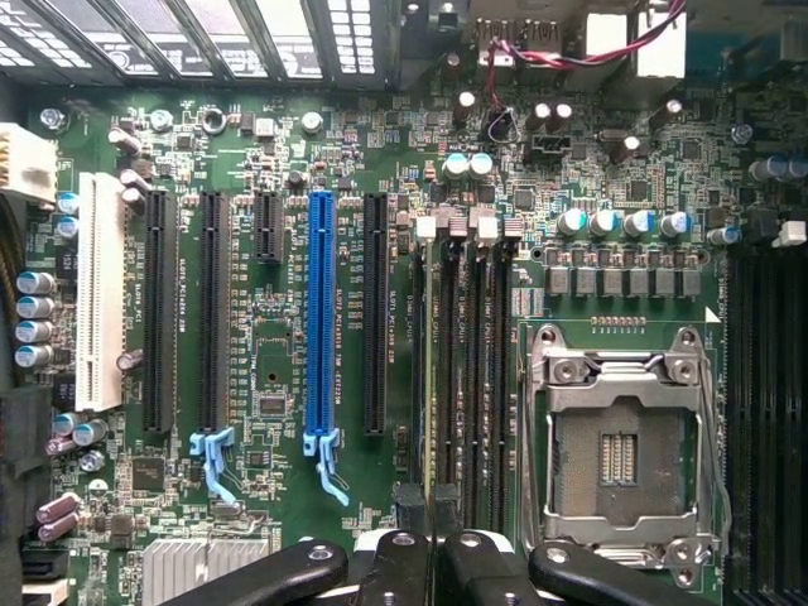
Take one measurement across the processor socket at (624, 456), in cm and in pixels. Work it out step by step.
Actual size ≈ 6.5 cm
Edges: (547, 455), (708, 458)
Apparent size = √((708 − 547)² + (458 − 455)²) = 161 px
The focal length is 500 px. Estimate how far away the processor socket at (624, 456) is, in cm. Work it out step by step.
Depth = focal length × actual size ÷ apparent size = 500 × 6.5 ÷ 161 = 20.2 cm
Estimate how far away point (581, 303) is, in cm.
19.6
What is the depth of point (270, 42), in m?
0.163
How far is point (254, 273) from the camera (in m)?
0.193
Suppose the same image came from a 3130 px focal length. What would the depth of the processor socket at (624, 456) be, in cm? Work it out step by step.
Depth = focal length × actual size ÷ apparent size = 3130 × 6.5 ÷ 161 = 126.4 cm
